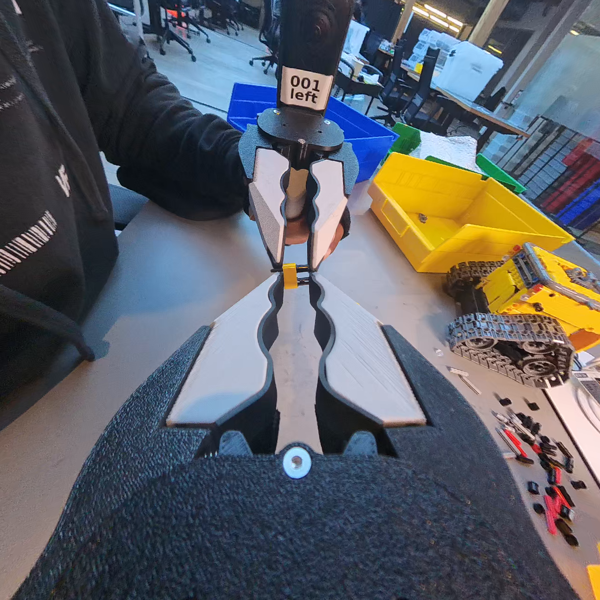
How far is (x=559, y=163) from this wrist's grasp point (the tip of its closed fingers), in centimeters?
576.1

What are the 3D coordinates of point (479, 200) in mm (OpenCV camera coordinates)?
(406, -226, 569)

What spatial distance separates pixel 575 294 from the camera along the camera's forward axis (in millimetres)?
256

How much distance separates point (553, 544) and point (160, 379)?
0.335 metres

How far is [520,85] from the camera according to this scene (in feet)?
14.378

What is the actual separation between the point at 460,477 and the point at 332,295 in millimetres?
74

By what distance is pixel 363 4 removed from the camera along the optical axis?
4183mm

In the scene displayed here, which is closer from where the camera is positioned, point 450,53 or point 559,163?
point 450,53

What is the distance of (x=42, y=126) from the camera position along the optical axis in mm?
147

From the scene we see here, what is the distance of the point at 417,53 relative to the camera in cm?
405.0

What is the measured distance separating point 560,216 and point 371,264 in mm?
5078

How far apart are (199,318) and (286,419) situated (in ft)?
0.404

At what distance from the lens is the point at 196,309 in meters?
0.249

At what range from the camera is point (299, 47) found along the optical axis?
0.568 feet

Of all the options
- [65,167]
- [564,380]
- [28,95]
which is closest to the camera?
[28,95]

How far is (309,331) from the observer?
27.2cm

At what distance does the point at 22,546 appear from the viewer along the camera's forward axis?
0.130 meters

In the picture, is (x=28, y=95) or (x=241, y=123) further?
(x=241, y=123)

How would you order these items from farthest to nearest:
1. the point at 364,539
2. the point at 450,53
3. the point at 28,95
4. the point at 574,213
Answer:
the point at 574,213
the point at 450,53
the point at 28,95
the point at 364,539

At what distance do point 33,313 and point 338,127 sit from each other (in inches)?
9.86

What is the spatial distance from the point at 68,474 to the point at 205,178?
11.78 inches

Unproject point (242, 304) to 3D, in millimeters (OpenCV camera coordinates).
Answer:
(-24, 2, 107)

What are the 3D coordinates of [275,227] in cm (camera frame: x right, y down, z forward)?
(-1.5, -4.4, 15.5)

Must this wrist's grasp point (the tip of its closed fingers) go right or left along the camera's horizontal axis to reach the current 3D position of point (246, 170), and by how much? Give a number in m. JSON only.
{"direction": "left", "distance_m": 0.037}

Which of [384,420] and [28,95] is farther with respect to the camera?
[28,95]

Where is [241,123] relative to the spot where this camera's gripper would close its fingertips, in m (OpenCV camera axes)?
(-0.111, -0.317, 0.321)

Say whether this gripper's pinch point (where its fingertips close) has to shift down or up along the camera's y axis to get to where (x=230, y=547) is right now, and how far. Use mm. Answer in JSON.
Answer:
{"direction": "down", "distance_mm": 55}
